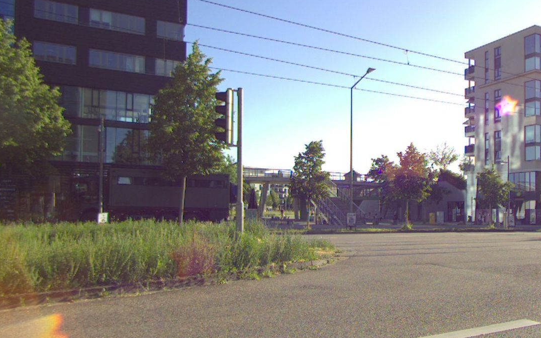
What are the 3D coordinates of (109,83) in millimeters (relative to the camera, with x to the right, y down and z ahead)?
(-13110, -6729, 42725)

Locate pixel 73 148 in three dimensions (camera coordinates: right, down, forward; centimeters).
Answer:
(-1603, -158, 4273)

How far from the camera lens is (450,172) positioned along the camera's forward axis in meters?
76.0

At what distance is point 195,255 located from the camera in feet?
29.9

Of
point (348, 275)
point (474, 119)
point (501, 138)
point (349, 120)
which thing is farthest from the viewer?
point (474, 119)

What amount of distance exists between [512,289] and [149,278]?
19.7 feet

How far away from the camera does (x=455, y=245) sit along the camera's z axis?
48.4 ft

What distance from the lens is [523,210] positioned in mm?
62017

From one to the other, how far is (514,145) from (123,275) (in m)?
66.2

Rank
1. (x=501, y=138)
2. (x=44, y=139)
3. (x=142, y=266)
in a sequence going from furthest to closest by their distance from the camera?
(x=501, y=138) → (x=44, y=139) → (x=142, y=266)

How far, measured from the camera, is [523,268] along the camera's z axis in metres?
10.2

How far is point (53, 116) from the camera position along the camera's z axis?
1179 inches

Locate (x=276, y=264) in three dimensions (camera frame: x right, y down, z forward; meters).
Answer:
(0.14, 1.89, 10.08)

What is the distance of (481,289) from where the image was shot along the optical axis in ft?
25.8

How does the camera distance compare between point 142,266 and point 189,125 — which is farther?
point 189,125

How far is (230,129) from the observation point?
10.4 meters

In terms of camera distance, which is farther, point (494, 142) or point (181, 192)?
point (494, 142)

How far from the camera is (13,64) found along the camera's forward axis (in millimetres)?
26784

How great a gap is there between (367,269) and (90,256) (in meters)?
5.22

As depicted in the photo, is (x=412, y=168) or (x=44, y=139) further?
(x=412, y=168)

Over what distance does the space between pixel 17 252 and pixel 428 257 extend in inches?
353

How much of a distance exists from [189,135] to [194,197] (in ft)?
17.3

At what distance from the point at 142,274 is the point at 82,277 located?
2.91 ft
